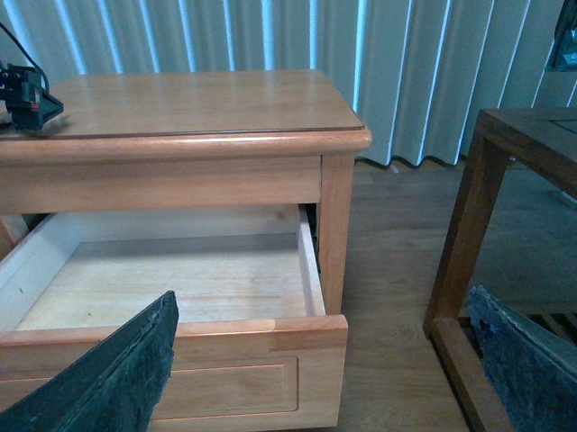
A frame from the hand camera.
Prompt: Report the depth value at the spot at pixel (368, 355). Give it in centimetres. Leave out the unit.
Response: 71.2

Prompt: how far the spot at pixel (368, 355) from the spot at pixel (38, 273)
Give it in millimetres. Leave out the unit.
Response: 579

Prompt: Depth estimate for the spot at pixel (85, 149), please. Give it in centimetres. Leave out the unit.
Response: 36.9

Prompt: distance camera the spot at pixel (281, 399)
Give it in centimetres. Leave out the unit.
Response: 31.8

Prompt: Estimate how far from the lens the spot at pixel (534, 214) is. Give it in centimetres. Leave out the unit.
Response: 114.5

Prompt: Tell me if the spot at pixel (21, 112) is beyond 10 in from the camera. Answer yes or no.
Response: Yes

